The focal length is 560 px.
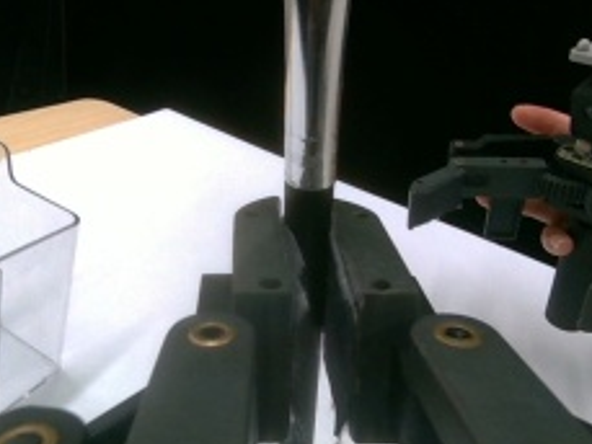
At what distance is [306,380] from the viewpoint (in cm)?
10.1

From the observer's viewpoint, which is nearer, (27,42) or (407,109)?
(407,109)

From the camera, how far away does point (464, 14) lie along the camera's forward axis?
1005 millimetres

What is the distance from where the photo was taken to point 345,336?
85 mm

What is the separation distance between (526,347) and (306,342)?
345 mm

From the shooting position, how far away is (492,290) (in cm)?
45.7

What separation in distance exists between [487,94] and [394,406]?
1.033m

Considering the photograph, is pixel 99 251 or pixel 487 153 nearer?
pixel 487 153

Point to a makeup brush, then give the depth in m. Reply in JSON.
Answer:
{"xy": [316, 58], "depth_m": 0.077}

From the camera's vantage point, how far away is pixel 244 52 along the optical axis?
119.8cm

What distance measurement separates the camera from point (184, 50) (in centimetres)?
125.8

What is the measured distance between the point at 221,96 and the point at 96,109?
0.661 m

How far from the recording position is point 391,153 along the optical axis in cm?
113.9

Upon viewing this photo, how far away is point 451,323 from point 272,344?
24 mm

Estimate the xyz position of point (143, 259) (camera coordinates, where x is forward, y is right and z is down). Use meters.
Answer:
(0.362, -0.101, 0.025)

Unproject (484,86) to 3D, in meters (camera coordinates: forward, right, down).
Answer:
(1.026, 0.334, -0.243)

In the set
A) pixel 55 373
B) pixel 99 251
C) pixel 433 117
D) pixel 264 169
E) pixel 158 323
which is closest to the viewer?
pixel 55 373

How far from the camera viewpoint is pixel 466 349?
0.231 ft
